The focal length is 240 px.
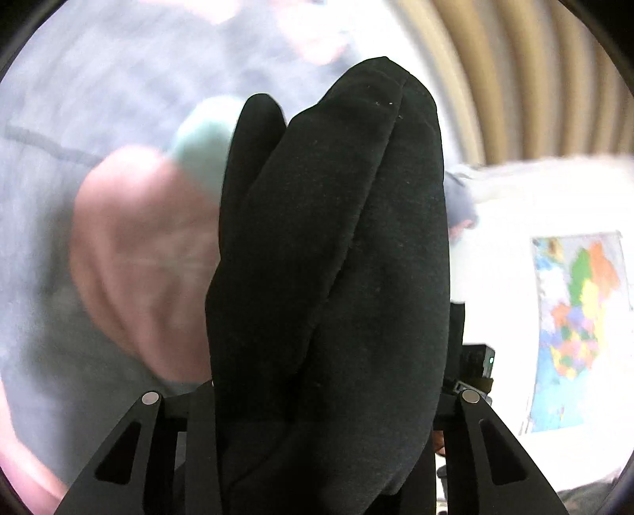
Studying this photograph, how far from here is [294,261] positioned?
7.6 cm

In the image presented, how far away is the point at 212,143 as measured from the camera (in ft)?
0.631

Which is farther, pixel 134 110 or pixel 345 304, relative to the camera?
pixel 134 110

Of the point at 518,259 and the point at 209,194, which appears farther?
the point at 518,259

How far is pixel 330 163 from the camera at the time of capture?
3.34 inches

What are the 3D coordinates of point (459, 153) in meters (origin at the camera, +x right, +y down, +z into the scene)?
(0.597, -0.477, 0.788)

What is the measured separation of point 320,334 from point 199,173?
0.178 m

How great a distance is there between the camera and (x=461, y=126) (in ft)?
2.074

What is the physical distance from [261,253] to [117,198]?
0.135m

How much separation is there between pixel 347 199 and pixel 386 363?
55 millimetres

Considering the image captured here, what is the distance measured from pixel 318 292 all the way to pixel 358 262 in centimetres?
1.7

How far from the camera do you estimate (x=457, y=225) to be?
0.820 meters

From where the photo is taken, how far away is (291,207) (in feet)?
0.265

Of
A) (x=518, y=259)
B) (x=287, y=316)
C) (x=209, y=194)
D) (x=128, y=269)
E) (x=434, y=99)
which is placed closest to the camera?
(x=287, y=316)

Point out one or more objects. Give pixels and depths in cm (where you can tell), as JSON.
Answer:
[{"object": "blurred pink cloth", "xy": [142, 258], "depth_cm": 14.0}, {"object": "coloured wall map", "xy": [578, 316]}]

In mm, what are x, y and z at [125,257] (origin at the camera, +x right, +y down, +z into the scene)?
(-125, -9, 131)

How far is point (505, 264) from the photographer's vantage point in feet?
2.640

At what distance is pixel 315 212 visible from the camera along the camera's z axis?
0.079 m
